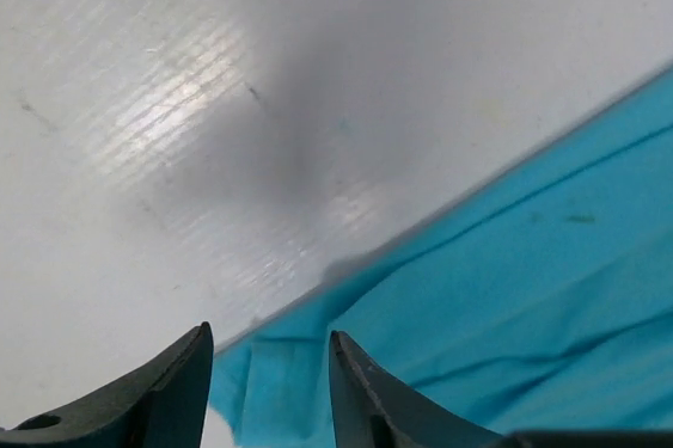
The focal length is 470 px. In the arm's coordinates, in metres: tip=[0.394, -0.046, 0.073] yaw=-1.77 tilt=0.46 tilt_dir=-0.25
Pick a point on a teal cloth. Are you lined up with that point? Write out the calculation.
Teal cloth: pixel (522, 311)
Where the gripper would land: (273, 265)
Offset right in the picture ≈ 0.115 m
Offset up in the picture ≈ -0.022 m
Picture right, in the arm's axes = (cos(yaw), sin(yaw)) = (cos(-1.77), sin(-1.77)) = (-0.198, -0.980)
Picture up, in the arm's axes = (-sin(yaw), cos(yaw)) = (0.980, -0.198)
Move = offset right × picture right + offset up × picture up = 0.115 × (-0.198, -0.980) + (-0.022) × (0.980, -0.198) = (-0.044, -0.108) m
Target = tip + move = (0.394, -0.046) + (-0.044, -0.108) = (0.350, -0.154) m
Length of the move = √((-0.044)² + (-0.108)²) = 0.117 m
Lined up (within 0.02 m)? 0.117 ≥ 0.02, so no
